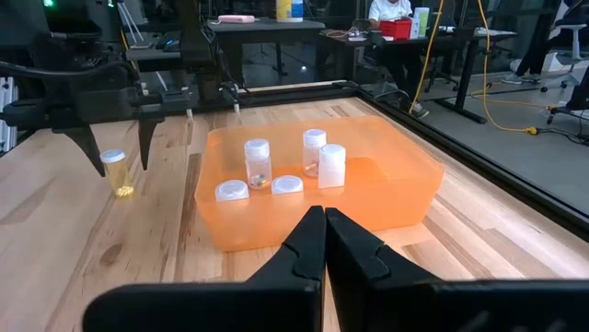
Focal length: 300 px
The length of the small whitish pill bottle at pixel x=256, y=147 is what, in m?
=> 0.068 metres
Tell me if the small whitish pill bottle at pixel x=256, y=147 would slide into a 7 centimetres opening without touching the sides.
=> yes
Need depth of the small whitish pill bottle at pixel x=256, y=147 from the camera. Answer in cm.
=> 36.2 centimetres
